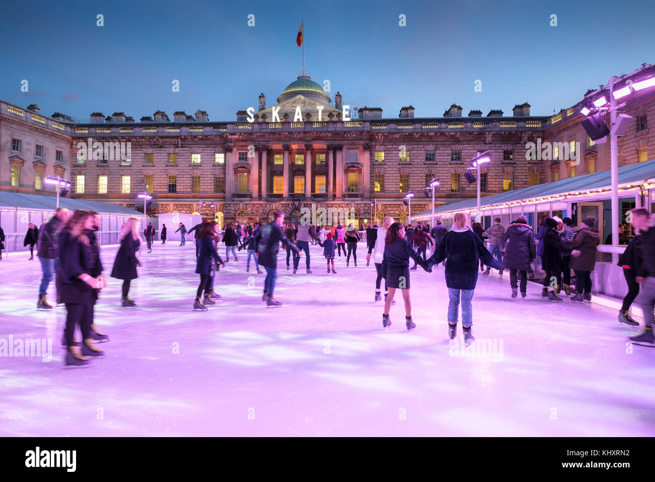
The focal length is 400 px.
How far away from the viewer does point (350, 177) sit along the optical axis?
4700 cm

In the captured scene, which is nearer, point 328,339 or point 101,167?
point 328,339

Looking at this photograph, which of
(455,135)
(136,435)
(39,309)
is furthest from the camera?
(455,135)

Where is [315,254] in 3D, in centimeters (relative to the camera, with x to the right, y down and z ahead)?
(-69, 77, 2206)

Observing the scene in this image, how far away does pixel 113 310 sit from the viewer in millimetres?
7062

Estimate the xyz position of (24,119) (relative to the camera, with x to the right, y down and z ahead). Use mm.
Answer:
(-29754, -11966, 39062)

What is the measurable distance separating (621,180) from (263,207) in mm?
39064

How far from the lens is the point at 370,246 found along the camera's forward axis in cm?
1221

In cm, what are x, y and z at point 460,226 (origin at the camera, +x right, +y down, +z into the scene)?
(177, -20, 529)

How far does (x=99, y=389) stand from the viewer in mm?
3527

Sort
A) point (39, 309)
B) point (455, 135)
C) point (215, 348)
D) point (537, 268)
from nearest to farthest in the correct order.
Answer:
point (215, 348) → point (39, 309) → point (537, 268) → point (455, 135)

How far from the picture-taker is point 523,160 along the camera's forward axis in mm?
44375

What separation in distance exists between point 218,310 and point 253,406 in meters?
4.23

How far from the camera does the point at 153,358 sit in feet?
14.5

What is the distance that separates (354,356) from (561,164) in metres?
43.7

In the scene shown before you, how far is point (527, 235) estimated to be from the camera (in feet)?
27.2

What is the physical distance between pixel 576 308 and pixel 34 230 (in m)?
19.9

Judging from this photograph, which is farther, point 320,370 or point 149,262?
point 149,262

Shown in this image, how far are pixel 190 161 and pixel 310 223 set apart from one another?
1736 centimetres

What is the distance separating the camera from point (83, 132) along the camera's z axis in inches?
1877

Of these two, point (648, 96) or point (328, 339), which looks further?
point (648, 96)

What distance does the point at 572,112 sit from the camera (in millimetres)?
37875
